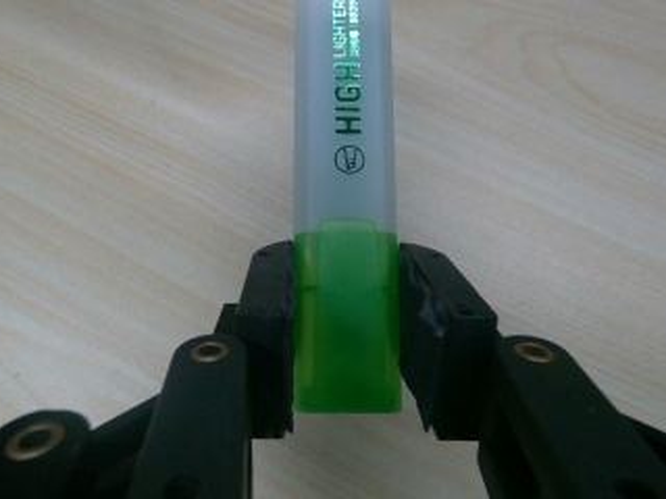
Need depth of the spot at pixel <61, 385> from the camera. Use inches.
The spot at pixel <61, 385> sits about 5.4 inches away.

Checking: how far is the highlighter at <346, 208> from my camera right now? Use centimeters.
Somewhere near 9.7 centimeters.

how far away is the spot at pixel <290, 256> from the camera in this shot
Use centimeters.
Approximately 9.8 centimeters.

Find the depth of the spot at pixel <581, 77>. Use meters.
Depth: 0.178 meters.

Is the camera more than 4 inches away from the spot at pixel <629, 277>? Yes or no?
yes

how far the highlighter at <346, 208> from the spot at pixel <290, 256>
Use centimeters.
Looks like 1.6 centimeters.

